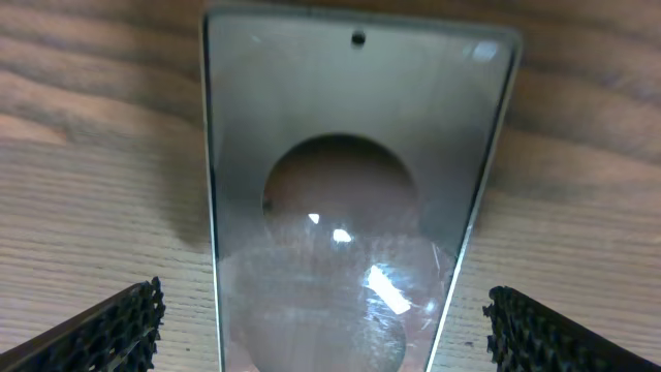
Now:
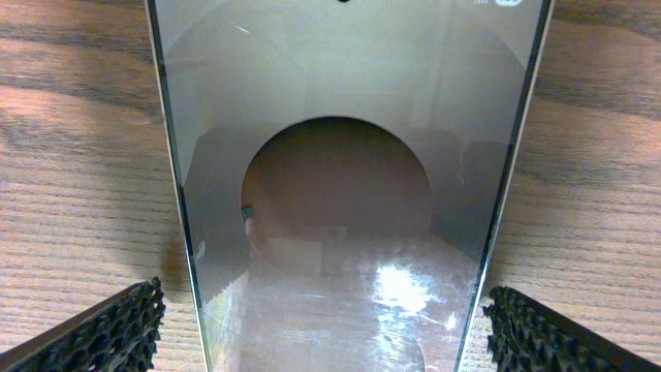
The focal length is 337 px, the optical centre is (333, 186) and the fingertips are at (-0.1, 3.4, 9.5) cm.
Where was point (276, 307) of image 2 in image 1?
[283, 288]
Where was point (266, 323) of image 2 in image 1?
[273, 302]
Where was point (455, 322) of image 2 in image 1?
[433, 307]
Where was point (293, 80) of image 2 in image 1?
[313, 103]
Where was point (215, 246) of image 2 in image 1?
[237, 234]
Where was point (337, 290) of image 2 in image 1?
[336, 275]
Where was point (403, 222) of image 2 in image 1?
[393, 222]
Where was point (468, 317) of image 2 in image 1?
[444, 303]
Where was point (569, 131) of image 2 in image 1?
[531, 155]
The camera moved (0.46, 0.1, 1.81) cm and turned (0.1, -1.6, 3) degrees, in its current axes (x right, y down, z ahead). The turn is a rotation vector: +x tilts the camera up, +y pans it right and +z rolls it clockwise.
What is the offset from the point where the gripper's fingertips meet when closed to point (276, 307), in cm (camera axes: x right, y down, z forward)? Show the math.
Same point in image 1: (283, 288)
Lens distortion: small
Without the rotation = (283, 288) rotated by (-0.1, 1.6, -3) degrees = (298, 291)
Shift in x = 298 - 276 = 22 px
Pixels from centre = 298 - 333 = -35 px
Depth = (focal length * move right - pixels from centre * move ahead) / shift = (337 * 0.46 - (-35) * 1.81) / 22 = (155.02 - (-63.35)) / 22 = 218.37 / 22 = 9.9 cm
Right of the camera = (x - centre x) * depth / focal length = (276 - 333) * 9.9 / 337 = -1.7 cm
Down from the camera = (y - centre y) * depth / focal length = (307 - 186) * 9.9 / 337 = 3.6 cm
From the fingertips = (right, down, depth) - fingertips = (-1.7, 3.6, 9.9) - (-0.1, 3.4, 9.5) = (-1.6, 0.2, 0.4) cm
Between the fingers? yes
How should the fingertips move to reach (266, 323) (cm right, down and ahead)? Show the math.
Same point in image 1: (273, 302)
Lens distortion: small
Without the rotation = (273, 302) rotated by (-0.1, 1.6, -3) degrees = (289, 305)
Shift in x = 289 - 266 = 23 px
Pixels from centre = 289 - 333 = -44 px
Depth = (focal length * move right - pixels from centre * move ahead) / shift = (337 * 0.46 - (-44) * 1.81) / 23 = (155.02 - (-79.64)) / 23 = 234.66 / 23 = 10.2 cm
Right of the camera = (x - centre x) * depth / focal length = (266 - 333) * 10.2 / 337 = -2.0 cm
Down from the camera = (y - centre y) * depth / focal length = (323 - 186) * 10.2 / 337 = 4.1 cm
From the fingertips = (right, down, depth) - fingertips = (-2.0, 4.1, 10.2) - (-0.1, 3.4, 9.5) = (-1.9, 0.7, 0.7) cm
Between the fingers? maybe
